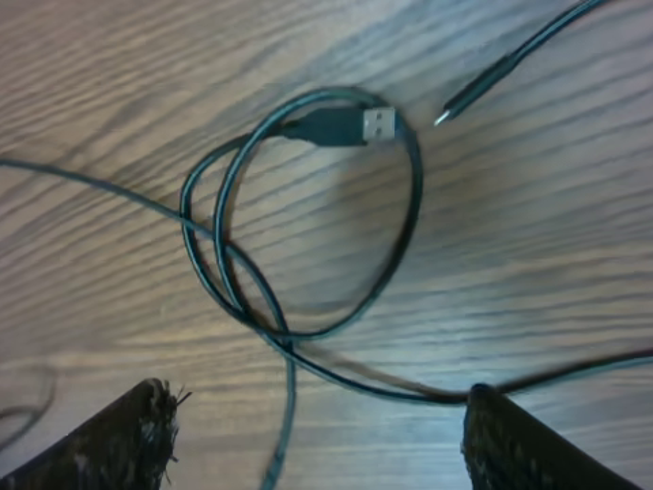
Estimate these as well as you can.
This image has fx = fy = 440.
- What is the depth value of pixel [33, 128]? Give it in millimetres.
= 229
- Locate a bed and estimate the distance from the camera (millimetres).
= Not in frame.
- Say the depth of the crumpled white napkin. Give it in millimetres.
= Can't see any crumpled white napkin.
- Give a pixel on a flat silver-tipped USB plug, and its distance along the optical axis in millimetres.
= [354, 128], 191 mm
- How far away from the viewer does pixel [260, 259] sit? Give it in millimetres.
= 221
